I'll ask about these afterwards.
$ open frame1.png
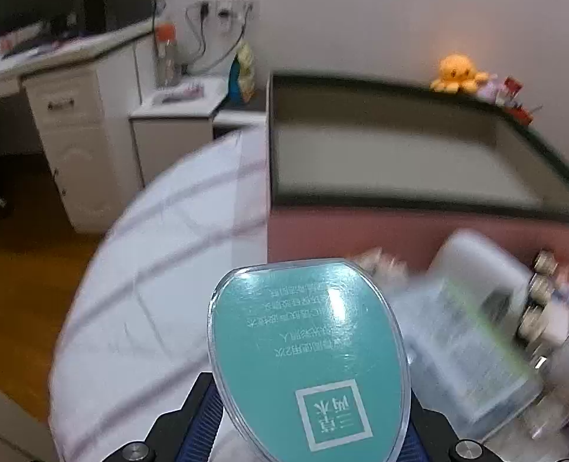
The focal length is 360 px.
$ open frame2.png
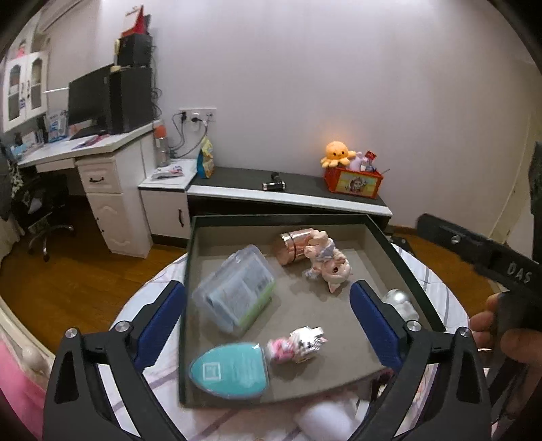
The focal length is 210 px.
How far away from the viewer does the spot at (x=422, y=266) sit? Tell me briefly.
Roughly 12.2 in from the viewpoint.

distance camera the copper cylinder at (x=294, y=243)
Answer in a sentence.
It's roughly 10.7 in from the lens.

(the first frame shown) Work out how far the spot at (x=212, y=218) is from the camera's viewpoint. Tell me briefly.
10.2 in.

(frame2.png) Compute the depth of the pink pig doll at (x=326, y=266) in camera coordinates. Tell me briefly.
9.9 in, roughly.

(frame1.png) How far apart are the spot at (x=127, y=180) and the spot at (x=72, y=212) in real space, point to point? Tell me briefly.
About 11.3 in.

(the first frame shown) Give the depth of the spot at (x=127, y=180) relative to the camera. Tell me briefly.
Depth: 48.1 in.

